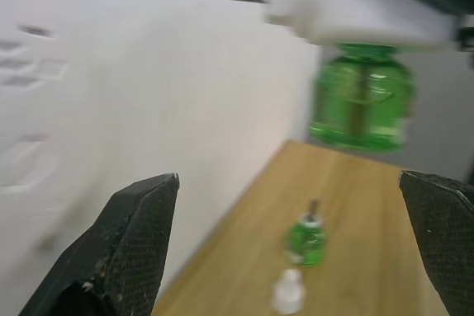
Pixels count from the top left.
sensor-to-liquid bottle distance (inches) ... 13
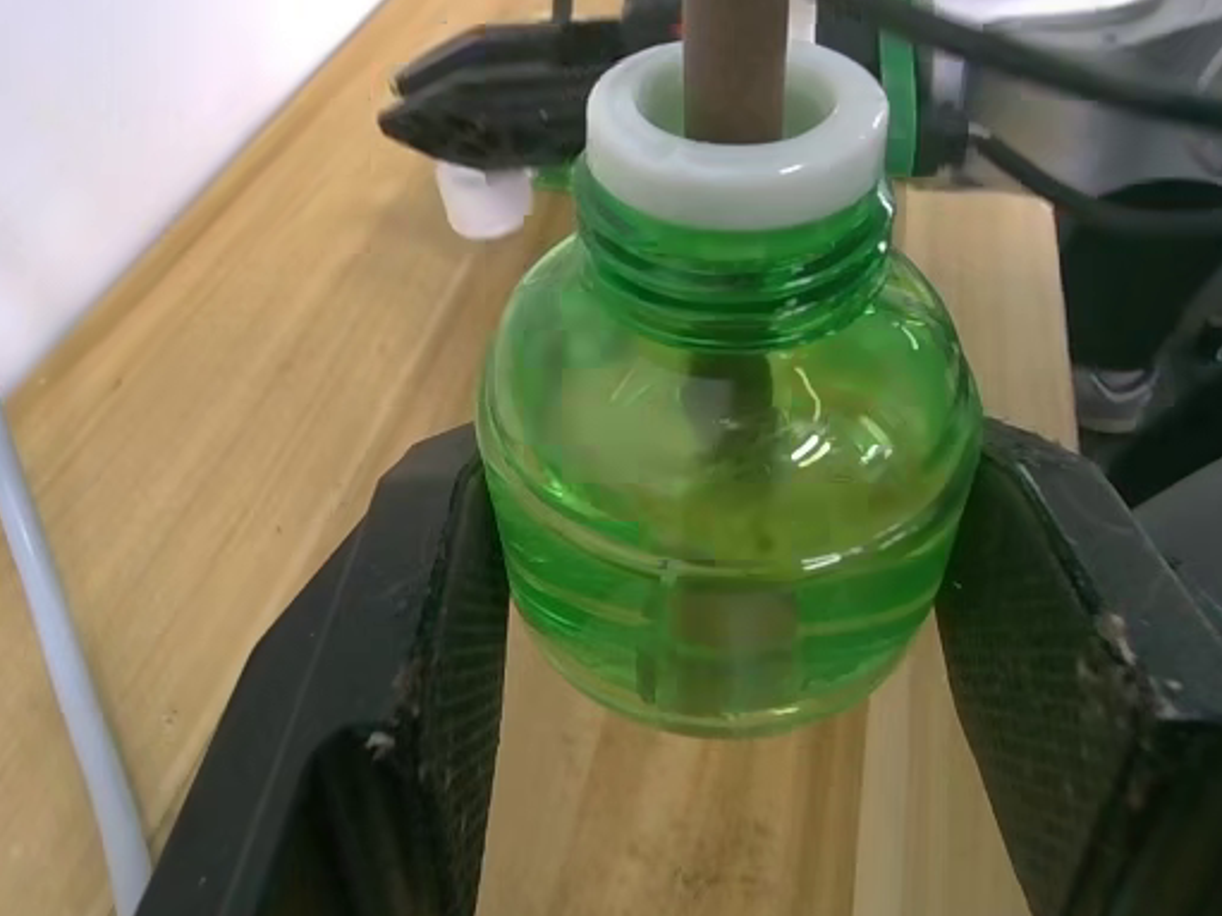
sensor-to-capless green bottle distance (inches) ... 3
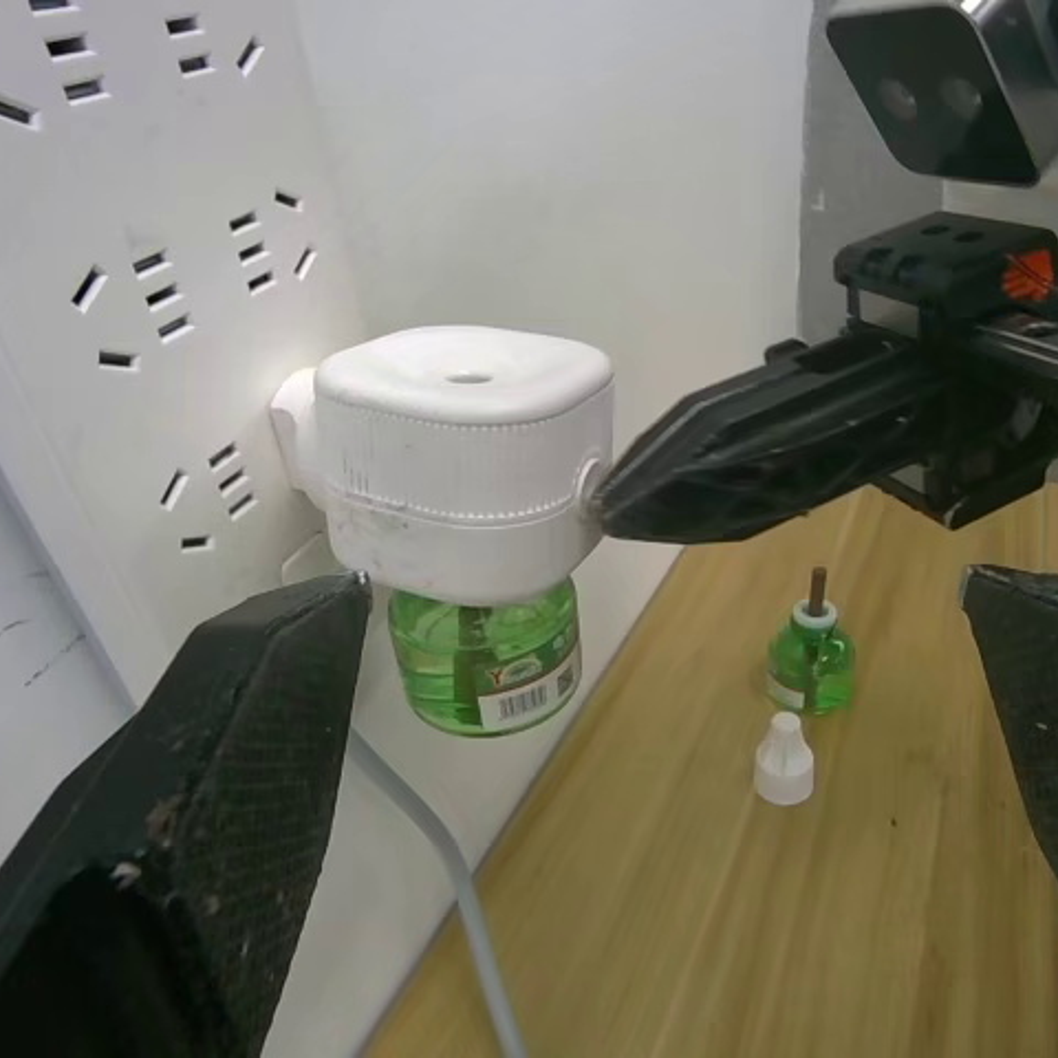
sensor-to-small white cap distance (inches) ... 15
